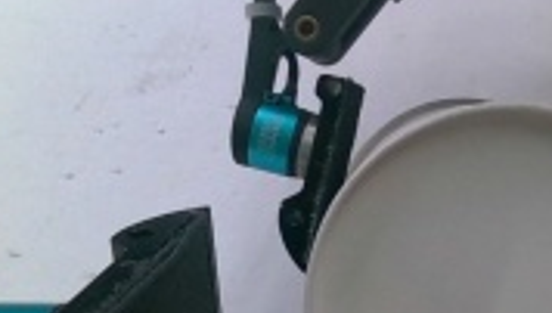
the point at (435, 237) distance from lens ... 8.0 centimeters
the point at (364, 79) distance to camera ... 33.5 centimeters
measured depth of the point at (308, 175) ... 14.5 centimeters
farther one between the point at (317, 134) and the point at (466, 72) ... the point at (466, 72)
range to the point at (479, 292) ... 7.8 centimeters
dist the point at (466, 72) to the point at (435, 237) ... 27.0 centimeters
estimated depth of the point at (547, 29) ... 35.4 centimeters
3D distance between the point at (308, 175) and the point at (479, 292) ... 7.0 centimeters
